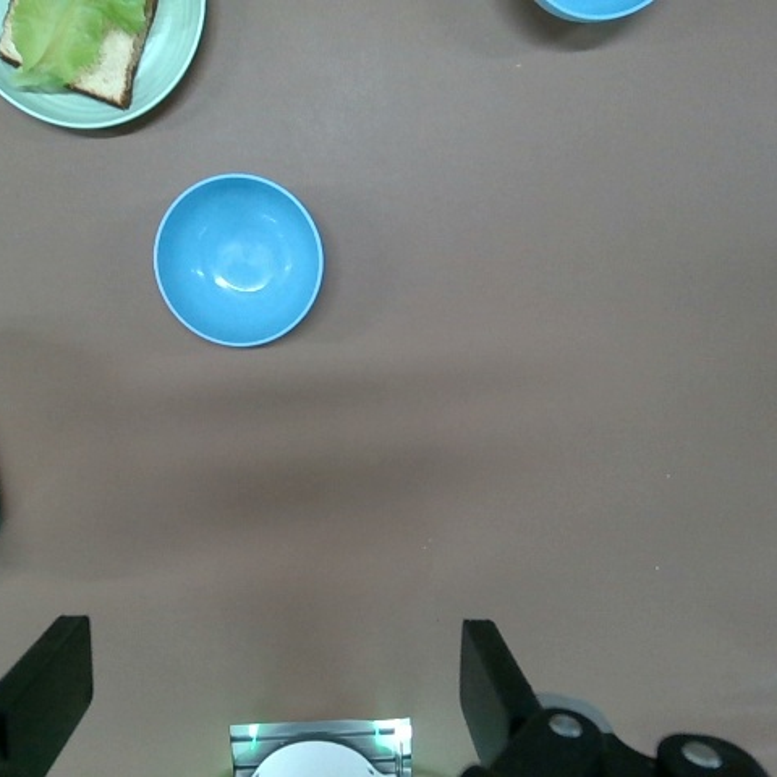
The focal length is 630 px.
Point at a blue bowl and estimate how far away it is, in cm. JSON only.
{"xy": [238, 259], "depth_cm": 53.6}
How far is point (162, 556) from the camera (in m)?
0.624
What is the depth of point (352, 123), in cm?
52.2
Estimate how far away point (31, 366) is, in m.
0.576
